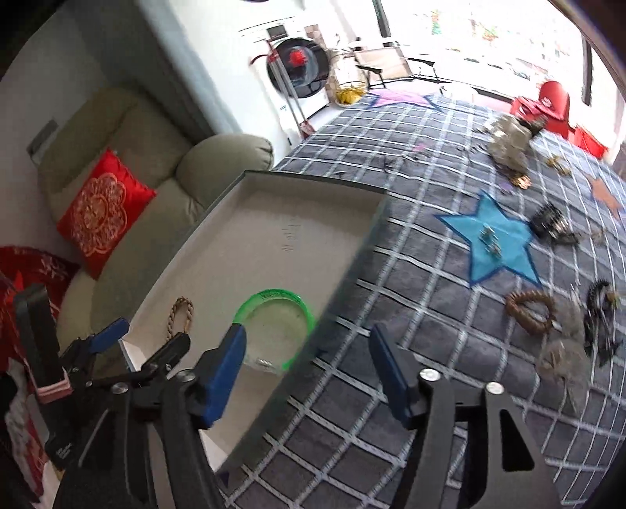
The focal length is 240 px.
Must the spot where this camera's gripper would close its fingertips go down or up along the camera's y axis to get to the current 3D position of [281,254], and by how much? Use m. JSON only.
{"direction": "up", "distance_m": 0.051}

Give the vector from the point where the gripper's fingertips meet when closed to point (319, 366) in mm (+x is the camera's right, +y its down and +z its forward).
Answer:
(10, 43, 55)

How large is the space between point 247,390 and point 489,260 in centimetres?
25.2

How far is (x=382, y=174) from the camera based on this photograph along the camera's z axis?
11.04 inches

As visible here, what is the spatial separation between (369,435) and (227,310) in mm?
177

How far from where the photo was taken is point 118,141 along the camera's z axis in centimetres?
68.4

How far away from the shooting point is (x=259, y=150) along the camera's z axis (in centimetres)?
54.6

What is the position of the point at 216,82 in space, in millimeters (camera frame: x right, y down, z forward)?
(-361, -749, 710)

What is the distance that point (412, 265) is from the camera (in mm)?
205

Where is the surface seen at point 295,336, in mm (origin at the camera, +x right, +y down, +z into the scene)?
(-9, 58, 201)

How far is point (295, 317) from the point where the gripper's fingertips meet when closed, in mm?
82

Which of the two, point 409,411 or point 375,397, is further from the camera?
point 375,397

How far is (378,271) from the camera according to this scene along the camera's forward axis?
0.697ft

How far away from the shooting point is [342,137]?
1.179 feet

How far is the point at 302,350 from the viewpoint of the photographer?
160 millimetres

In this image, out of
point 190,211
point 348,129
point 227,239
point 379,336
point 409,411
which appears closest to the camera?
point 409,411

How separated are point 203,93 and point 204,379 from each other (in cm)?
97.0

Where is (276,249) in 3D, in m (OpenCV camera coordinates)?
(-0.033, -0.020, 0.259)

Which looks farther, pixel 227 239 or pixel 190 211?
pixel 190 211

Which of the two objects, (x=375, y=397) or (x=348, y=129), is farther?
(x=348, y=129)

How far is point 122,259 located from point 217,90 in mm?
713

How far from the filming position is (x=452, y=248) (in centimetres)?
20.1

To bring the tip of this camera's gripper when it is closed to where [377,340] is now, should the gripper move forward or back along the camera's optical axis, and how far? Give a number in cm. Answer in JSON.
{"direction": "back", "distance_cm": 2.7}

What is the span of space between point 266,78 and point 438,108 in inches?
49.96

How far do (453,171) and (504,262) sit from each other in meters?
0.141

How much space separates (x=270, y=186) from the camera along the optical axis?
1.003ft

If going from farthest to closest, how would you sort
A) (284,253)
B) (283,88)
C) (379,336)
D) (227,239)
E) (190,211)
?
(283,88) > (190,211) > (227,239) > (284,253) > (379,336)
